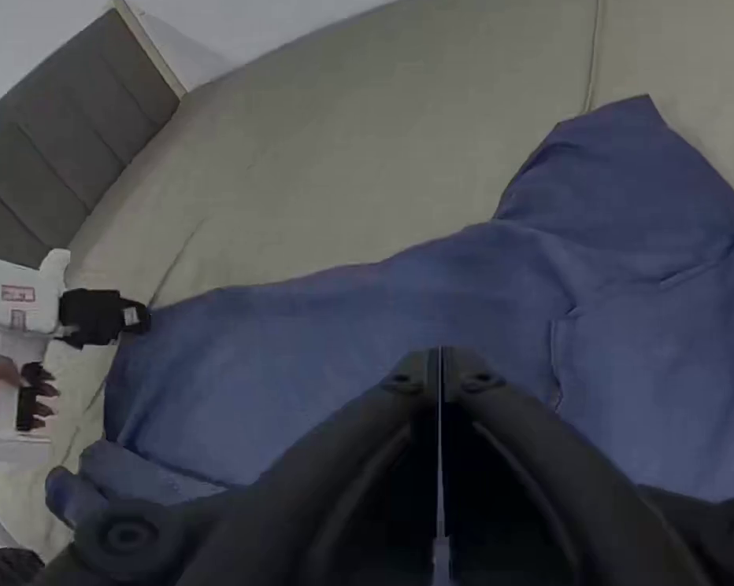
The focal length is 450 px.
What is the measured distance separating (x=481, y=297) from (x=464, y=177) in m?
0.15

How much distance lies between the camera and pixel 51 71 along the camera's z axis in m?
0.84

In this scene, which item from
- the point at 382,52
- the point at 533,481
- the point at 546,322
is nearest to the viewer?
the point at 533,481

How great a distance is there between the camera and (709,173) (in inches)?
9.97

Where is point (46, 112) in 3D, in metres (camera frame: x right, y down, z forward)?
(-0.788, -0.360, 0.849)

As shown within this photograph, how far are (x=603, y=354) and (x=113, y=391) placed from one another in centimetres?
48.3

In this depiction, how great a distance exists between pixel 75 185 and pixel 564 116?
1.06 metres

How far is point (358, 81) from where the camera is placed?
654 mm

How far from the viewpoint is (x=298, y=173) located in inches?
22.00

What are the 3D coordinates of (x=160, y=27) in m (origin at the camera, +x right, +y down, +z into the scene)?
(-0.645, -0.724, 1.075)

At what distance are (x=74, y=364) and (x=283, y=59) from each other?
786 mm

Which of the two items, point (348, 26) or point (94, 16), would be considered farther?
point (94, 16)

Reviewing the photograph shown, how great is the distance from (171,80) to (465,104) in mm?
1091

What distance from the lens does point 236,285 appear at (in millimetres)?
478

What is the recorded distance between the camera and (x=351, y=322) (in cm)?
35.6

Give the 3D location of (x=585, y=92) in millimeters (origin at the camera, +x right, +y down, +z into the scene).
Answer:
(225, -199, 387)

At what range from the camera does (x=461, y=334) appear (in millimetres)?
299

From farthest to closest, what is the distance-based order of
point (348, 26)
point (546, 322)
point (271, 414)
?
point (348, 26) → point (271, 414) → point (546, 322)

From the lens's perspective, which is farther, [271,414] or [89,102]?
[89,102]

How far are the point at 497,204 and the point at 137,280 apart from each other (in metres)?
0.51

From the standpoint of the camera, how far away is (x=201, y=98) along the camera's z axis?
1.08 metres

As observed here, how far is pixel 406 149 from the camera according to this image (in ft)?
1.57

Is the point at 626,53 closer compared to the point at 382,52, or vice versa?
the point at 626,53
